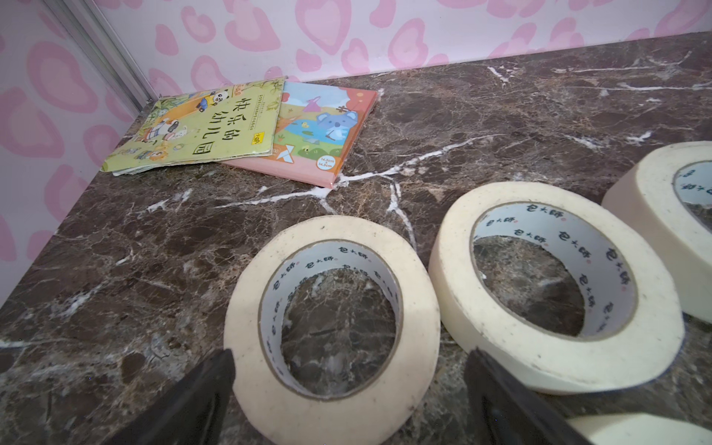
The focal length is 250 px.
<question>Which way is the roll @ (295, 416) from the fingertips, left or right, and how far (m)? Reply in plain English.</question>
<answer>The off-center distance of the roll @ (295, 416) from the gripper centerline is 0.024 m to the left.</answer>
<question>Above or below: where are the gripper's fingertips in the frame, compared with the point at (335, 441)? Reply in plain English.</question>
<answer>In the frame, the gripper's fingertips are above the point at (335, 441).</answer>
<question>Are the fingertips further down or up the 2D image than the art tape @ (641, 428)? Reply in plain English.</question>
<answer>The fingertips are further up in the 2D image.</answer>
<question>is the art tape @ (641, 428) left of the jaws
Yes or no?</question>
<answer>no</answer>
